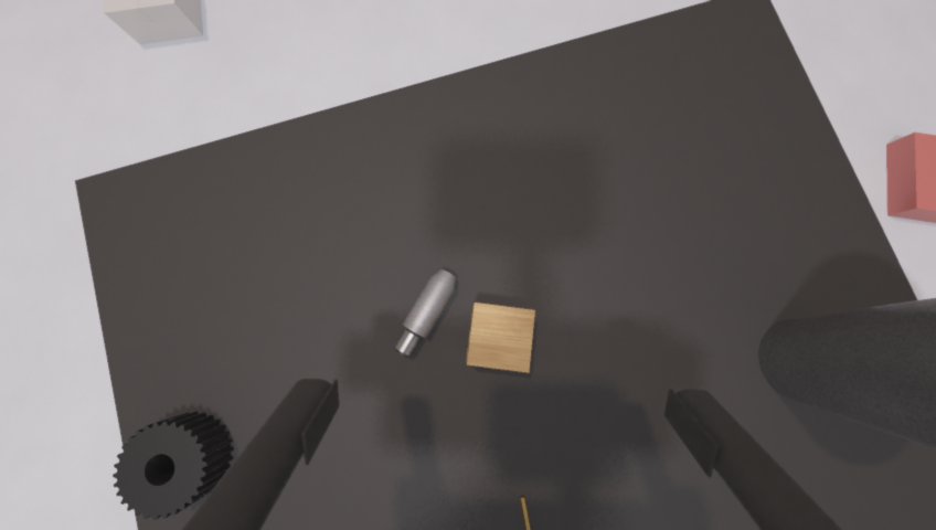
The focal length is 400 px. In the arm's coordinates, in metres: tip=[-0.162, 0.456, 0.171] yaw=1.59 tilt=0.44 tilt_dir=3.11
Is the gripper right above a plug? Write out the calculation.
Plug: at (425, 311)
Going straight down, the gripper lands at: (483, 365)
Gap right in the picture ≈ -0.032 m
Gap up in the picture ≈ 0.029 m
Picture right, in the arm's axes = (cos(yaw), sin(yaw)) = (cos(1.59), sin(1.59)) = (-0.019, 1.000)
Picture up, in the arm's axes = (-sin(yaw), cos(yaw)) = (-1.000, -0.019)
Move = gap right * picture right + gap up * picture up = -0.032 * (-0.019, 1.000) + 0.029 * (-1.000, -0.019) = (-0.028, -0.033) m
Target = tip + move = (-0.162, 0.456) + (-0.028, -0.033) = (-0.190, 0.423) m
Length of the move = sqrt((-0.028)^2 + (-0.033)^2) = 0.043 m
Lined up (within 0.02 m)? 0.043 >= 0.02, so no
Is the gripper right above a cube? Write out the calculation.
Cube: at (500, 337)
Going straight down, the gripper lands at: (483, 365)
Gap right in the picture ≈ 0.006 m
Gap up in the picture ≈ 0.017 m
Picture right, in the arm's axes = (cos(yaw), sin(yaw)) = (cos(1.59), sin(1.59)) = (-0.019, 1.000)
Picture up, in the arm's axes = (-sin(yaw), cos(yaw)) = (-1.000, -0.019)
Move = gap right * picture right + gap up * picture up = 0.006 * (-0.019, 1.000) + 0.017 * (-1.000, -0.019) = (-0.017, 0.006) m
Target = tip + move = (-0.162, 0.456) + (-0.017, 0.006) = (-0.179, 0.462) m
Length of the move = sqrt((-0.017)^2 + 0.006^2) = 0.018 m
Lined up (within 0.02 m)? 0.018 < 0.02, so yes
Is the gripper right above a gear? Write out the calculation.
Gear: at (153, 470)
Going straight down, the gripper lands at: (483, 365)
Gap right in the picture ≈ -0.163 m
Gap up in the picture ≈ -0.054 m
Picture right, in the arm's axes = (cos(yaw), sin(yaw)) = (cos(1.59), sin(1.59)) = (-0.019, 1.000)
Picture up, in the arm's axes = (-sin(yaw), cos(yaw)) = (-1.000, -0.019)
Move = gap right * picture right + gap up * picture up = -0.163 * (-0.019, 1.000) + (-0.054) * (-1.000, -0.019) = (0.057, -0.162) m
Target = tip + move = (-0.162, 0.456) + (0.057, -0.162) = (-0.105, 0.294) m
Length of the move = sqrt(0.057^2 + (-0.162)^2) = 0.172 m
Lined up (within 0.02 m)? 0.172 >= 0.02, so no
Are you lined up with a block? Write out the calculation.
Block: at (912, 177)
Going straight down, the gripper lands at: (483, 365)
Gap right in the picture ≈ 0.246 m
Gap up in the picture ≈ 0.114 m
Picture right, in the arm's axes = (cos(yaw), sin(yaw)) = (cos(1.59), sin(1.59)) = (-0.019, 1.000)
Picture up, in the arm's axes = (-sin(yaw), cos(yaw)) = (-1.000, -0.019)
Move = gap right * picture right + gap up * picture up = 0.246 * (-0.019, 1.000) + 0.114 * (-1.000, -0.019) = (-0.119, 0.244) m
Target = tip + move = (-0.162, 0.456) + (-0.119, 0.244) = (-0.281, 0.700) m
Length of the move = sqrt((-0.119)^2 + 0.244^2) = 0.271 m
Lined up (within 0.02 m)? 0.271 >= 0.02, so no
